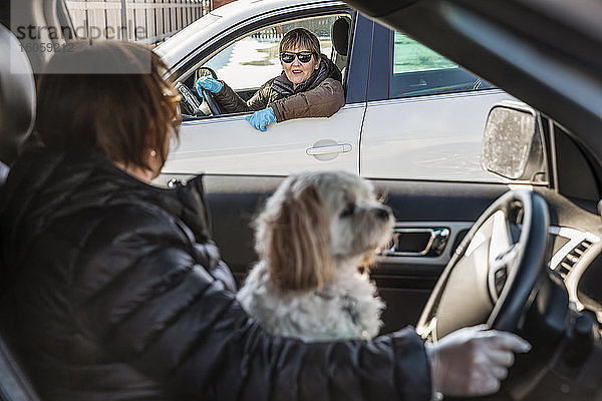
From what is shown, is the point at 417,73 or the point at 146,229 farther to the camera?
the point at 417,73

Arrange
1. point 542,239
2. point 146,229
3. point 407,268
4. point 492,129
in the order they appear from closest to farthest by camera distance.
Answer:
point 146,229 → point 542,239 → point 492,129 → point 407,268

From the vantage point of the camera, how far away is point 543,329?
4.35 feet

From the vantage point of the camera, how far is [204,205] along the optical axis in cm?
152

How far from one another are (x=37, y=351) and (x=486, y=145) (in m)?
1.23

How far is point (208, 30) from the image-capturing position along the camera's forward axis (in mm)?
3398

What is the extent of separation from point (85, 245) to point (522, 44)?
0.74m

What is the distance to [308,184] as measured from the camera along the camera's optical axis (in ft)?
5.00

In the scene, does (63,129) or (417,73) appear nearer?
(63,129)

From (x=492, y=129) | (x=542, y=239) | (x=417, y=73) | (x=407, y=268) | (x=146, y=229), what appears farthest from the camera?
(x=417, y=73)

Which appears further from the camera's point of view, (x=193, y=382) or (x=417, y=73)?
(x=417, y=73)

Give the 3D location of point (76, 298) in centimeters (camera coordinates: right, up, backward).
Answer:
(-33, -14, -109)

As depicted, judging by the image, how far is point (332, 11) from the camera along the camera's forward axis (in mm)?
3514

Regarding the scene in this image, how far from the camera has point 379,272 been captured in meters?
2.44

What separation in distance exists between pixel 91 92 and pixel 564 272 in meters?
1.08

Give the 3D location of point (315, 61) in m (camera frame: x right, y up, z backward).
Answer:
(0.07, 0.69, -3.70)

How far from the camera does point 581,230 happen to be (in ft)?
5.57

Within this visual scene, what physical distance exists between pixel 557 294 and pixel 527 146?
0.43 meters

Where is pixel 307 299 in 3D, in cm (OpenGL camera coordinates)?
(1, -20, -146)

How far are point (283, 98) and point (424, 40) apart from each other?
7.32 feet

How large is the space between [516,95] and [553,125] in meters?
0.26

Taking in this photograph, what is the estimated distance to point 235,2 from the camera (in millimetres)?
3535

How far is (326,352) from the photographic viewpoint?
1133 mm
